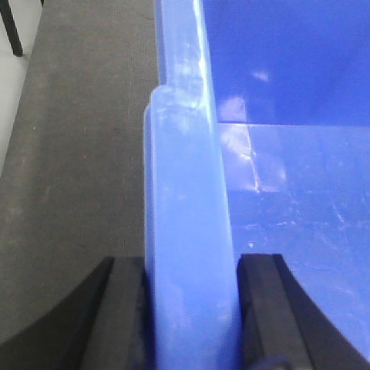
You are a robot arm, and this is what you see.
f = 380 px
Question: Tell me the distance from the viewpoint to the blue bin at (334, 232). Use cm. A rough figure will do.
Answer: approx. 29 centimeters

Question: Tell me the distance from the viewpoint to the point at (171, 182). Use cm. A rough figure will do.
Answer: approx. 10 centimeters

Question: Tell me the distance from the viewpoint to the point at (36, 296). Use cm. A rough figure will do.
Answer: approx. 42 centimeters

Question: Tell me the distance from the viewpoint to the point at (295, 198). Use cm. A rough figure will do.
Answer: approx. 31 centimeters

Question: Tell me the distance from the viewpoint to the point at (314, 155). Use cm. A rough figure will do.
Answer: approx. 32 centimeters

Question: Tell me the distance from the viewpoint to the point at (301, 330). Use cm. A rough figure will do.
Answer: approx. 8 centimeters

